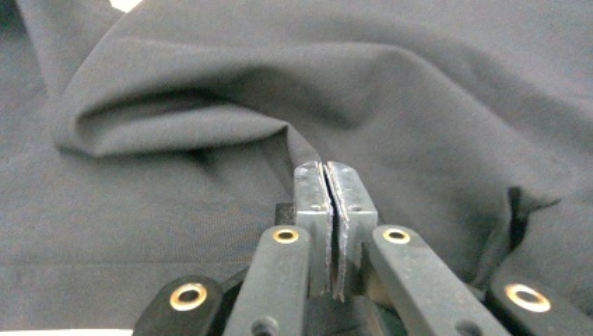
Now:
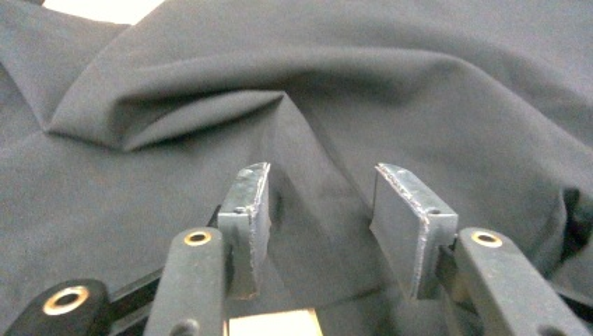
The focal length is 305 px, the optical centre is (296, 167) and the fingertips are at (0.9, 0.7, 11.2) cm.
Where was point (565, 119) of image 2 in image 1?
[520, 113]
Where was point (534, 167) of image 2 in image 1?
[483, 166]
